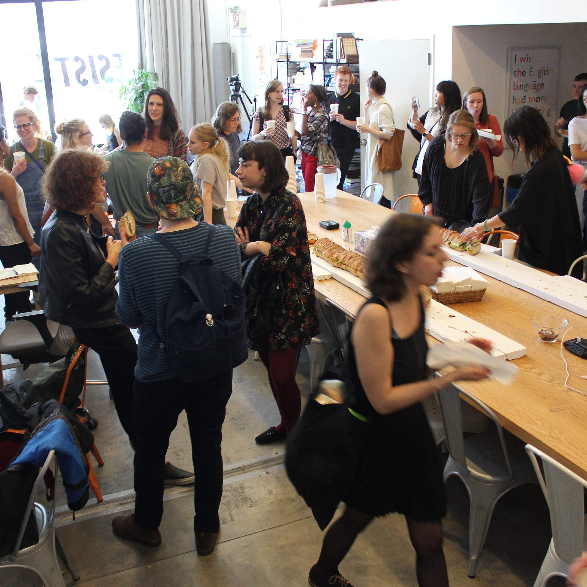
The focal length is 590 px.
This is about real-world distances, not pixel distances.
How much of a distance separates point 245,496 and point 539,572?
4.07 feet

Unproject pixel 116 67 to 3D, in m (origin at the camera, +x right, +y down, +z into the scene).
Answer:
(-2.91, -3.72, 9.72)

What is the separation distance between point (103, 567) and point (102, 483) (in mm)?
574

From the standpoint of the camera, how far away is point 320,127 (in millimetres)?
6383

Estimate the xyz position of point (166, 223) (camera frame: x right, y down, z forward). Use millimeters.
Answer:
(-414, -229, 1918)

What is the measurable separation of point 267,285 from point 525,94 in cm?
498

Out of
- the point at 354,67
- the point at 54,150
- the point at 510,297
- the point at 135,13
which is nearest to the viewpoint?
the point at 510,297

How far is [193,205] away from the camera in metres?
1.90

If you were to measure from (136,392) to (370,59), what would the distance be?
18.3ft

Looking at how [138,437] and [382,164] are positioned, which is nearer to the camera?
[138,437]

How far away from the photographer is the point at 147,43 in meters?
9.39

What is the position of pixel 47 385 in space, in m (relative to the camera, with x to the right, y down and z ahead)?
(-1.04, 0.39, 2.50)

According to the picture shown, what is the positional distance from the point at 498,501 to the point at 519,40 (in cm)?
515

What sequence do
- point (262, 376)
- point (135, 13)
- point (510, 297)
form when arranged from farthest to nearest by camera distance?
point (135, 13), point (262, 376), point (510, 297)

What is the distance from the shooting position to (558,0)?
454 centimetres

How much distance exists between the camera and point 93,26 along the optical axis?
31.1 ft

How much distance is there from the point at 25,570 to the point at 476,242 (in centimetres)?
274

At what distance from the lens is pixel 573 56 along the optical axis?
646 centimetres

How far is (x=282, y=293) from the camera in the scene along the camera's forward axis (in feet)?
8.34

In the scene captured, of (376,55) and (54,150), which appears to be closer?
(54,150)

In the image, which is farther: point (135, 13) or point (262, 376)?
point (135, 13)

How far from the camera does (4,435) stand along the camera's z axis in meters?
2.21

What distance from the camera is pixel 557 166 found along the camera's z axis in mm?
3211
